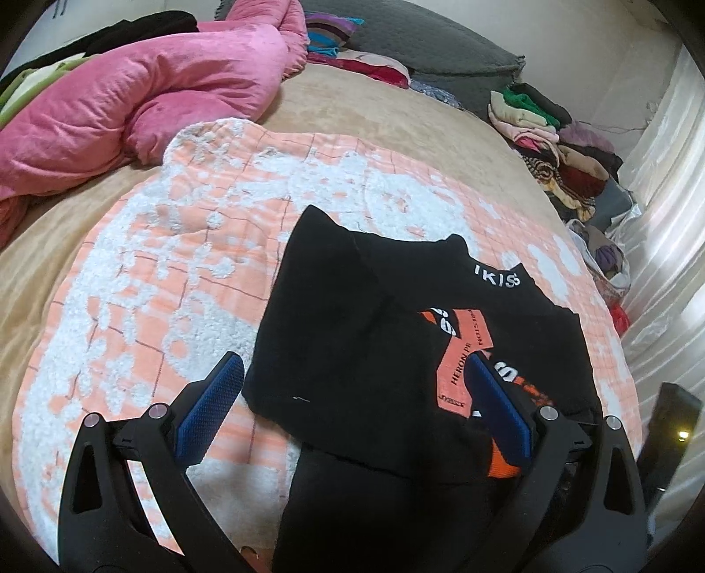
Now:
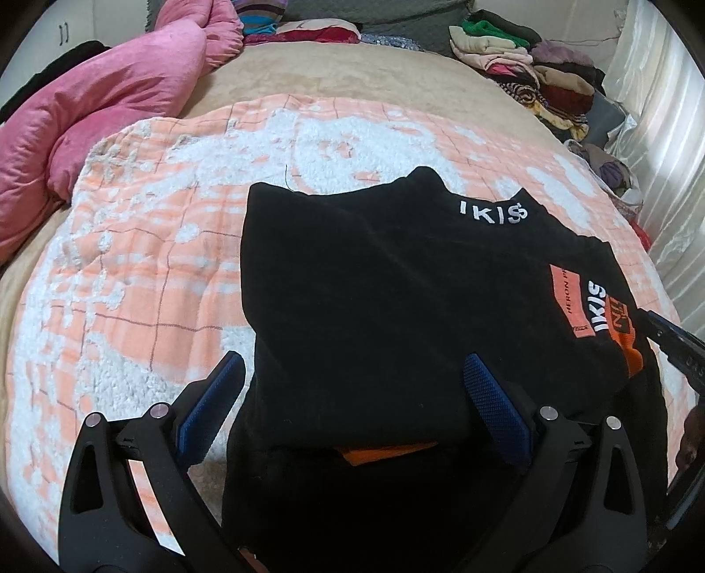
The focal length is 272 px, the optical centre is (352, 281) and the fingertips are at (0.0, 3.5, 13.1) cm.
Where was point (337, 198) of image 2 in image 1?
[390, 242]
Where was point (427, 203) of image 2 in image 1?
[452, 261]
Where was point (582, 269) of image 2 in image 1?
[551, 329]
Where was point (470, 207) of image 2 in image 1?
[481, 270]
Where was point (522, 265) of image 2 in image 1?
[506, 316]
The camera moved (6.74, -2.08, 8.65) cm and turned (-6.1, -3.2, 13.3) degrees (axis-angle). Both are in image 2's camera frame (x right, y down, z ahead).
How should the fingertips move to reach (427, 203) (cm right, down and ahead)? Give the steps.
Match in image 1: (452, 261)
Lens distortion: too large to triangulate
Depth by eye ≈ 21.0 cm
Right of the camera ≈ 6.2 cm
Down from the camera ≈ -6.3 cm
From the fingertips = (right, down, depth) − fingertips = (6.2, -6.3, 21.0) − (0.0, 3.5, 13.1) = (6.2, -9.8, 7.9) cm
Is that point where the fingertips would close? no
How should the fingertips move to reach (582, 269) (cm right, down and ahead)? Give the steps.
Match in image 1: (551, 329)
Lens distortion: too large to triangulate
Depth by eye ≈ 20.2 cm
Right of the camera ≈ 23.4 cm
Down from the camera ≈ -1.2 cm
From the fingertips = (right, down, depth) − fingertips = (23.4, -1.2, 20.2) − (0.0, 3.5, 13.1) = (23.4, -4.7, 7.1) cm
Is that point where the fingertips would close? no
